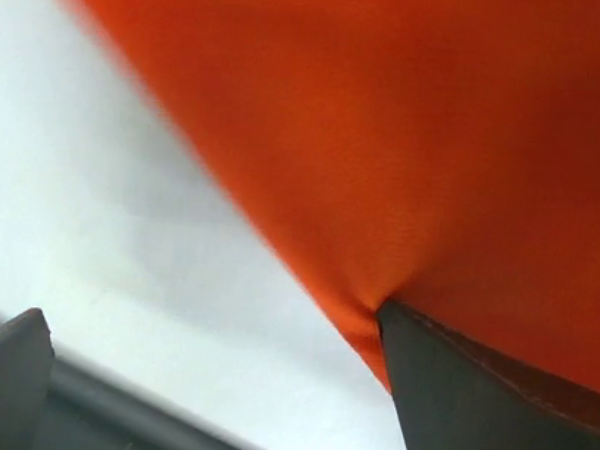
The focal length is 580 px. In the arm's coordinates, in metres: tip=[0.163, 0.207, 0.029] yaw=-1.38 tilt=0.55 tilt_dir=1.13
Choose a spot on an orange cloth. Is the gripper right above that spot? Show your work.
Orange cloth: pixel (431, 84)
Going straight down, the gripper lands at: (251, 264)
Error right in the image ≈ 0.040 m
Error up in the image ≈ 0.058 m
Image right, in the arm's axes = (cos(yaw), sin(yaw)) = (cos(-1.38), sin(-1.38)) = (0.190, -0.982)
Image up, in the arm's axes = (-sin(yaw), cos(yaw)) = (0.982, 0.190)
Move = error right × image right + error up × image up = 0.040 × (0.190, -0.982) + 0.058 × (0.982, 0.190) = (0.065, -0.028) m
Target = tip + move = (0.163, 0.207) + (0.065, -0.028) = (0.228, 0.179) m
Length of the move = √(0.065² + (-0.028)²) = 0.071 m
Lined up (within 0.02 m)? 0.071 ≥ 0.02, so no
